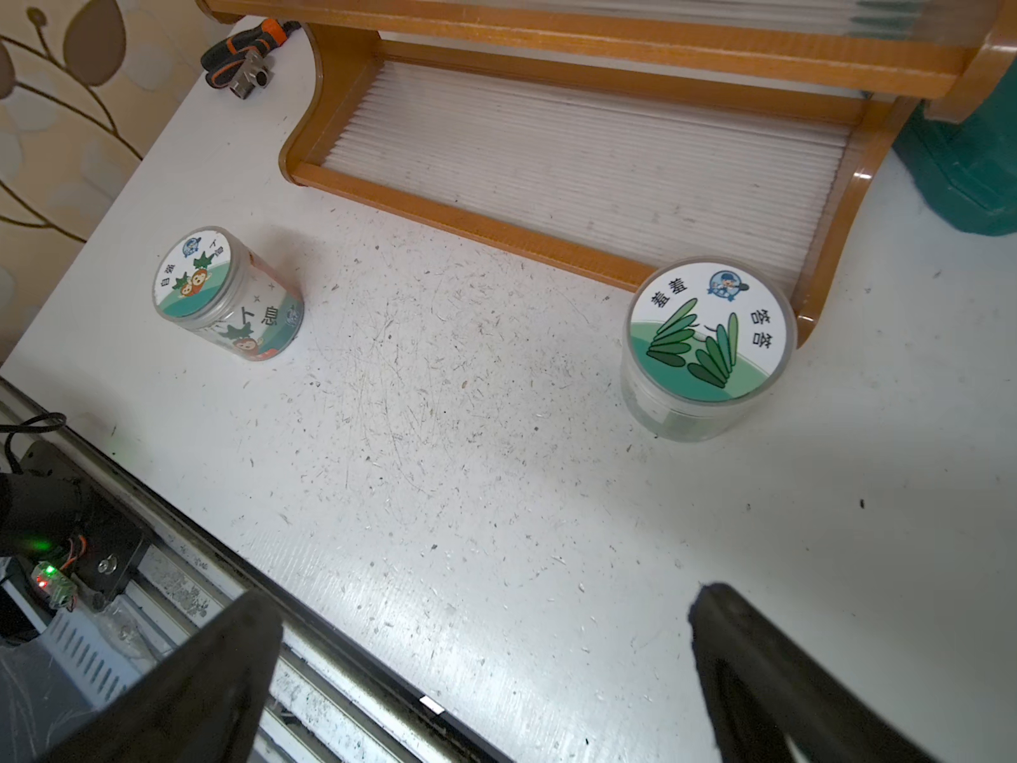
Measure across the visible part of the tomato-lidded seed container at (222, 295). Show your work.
Physical size ≈ 7.8 cm
Edge pixels: (207, 339), (251, 252)
Size in the image = √((251 - 207)² + (339 - 252)²) = 97 px
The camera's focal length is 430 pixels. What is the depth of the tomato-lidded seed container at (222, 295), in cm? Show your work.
Distance = focal length · physical size / size in the image = 430 · 7.8 / 97 = 34.6 cm
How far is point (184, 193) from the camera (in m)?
0.532
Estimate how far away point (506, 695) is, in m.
0.275
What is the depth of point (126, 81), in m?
0.595
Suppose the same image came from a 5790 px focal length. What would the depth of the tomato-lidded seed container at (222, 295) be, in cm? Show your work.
Distance = focal length · physical size / size in the image = 5790 · 7.8 / 97 = 465.6 cm
